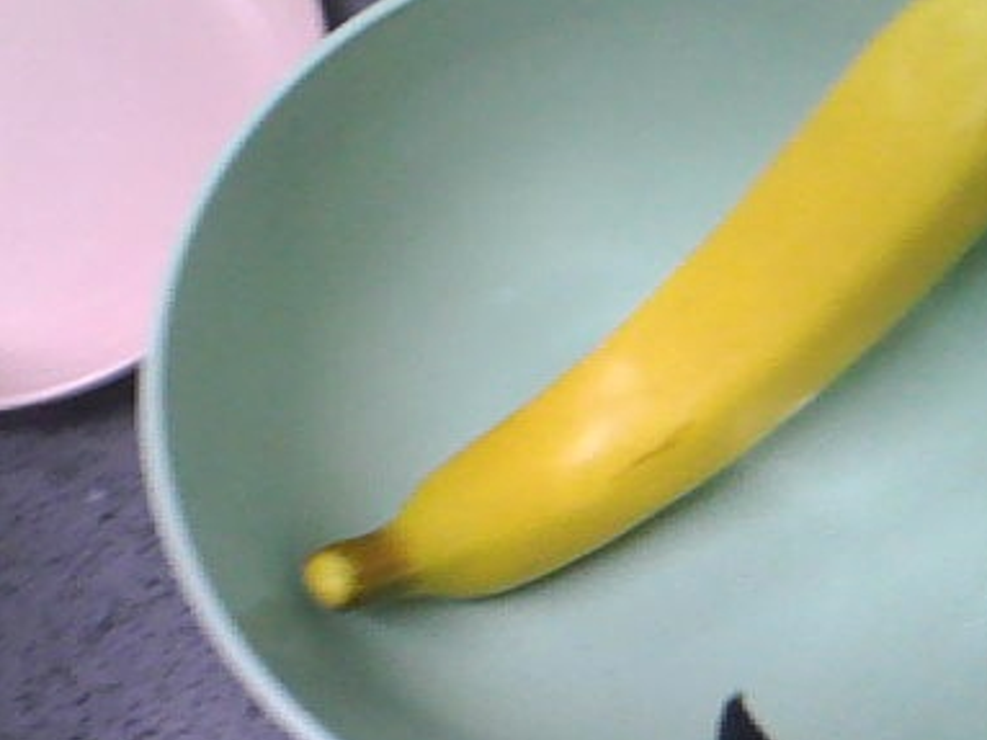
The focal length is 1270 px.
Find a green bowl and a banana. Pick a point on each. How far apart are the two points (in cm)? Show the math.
Green bowl: at (959, 565), depth ≈ 27.8 cm
Banana: at (977, 81), depth ≈ 22.3 cm
Gap in the image plane ≈ 9.0 cm
Depth gap = 27.8 − 22.3 = 5.5 cm
Distance = √(gap in the image plane² + depth gap²) = √(9.0² + 5.5²) = 10.5 cm
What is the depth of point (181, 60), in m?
0.39
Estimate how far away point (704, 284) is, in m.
0.27
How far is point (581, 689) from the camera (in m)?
0.29
